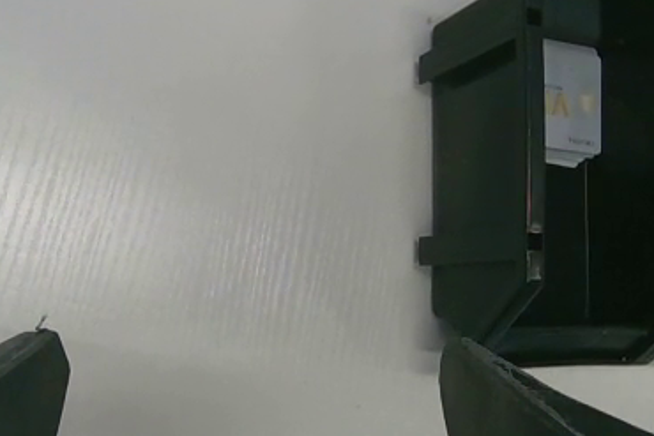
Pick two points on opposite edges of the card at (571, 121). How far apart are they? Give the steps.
Real size ≈ 6.3 cm
Edges: (571, 45), (571, 166)
Size in pixels = 166 - 45 = 121 px
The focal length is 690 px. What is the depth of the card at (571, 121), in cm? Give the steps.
Depth = focal length * real size / size in pixels = 690 * 6.3 / 121 = 35.9 cm
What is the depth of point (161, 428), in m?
0.294
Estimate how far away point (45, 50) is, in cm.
28.3
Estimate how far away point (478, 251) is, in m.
0.287
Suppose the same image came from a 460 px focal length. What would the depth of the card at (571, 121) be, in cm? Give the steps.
Depth = focal length * real size / size in pixels = 460 * 6.3 / 121 = 24.0 cm
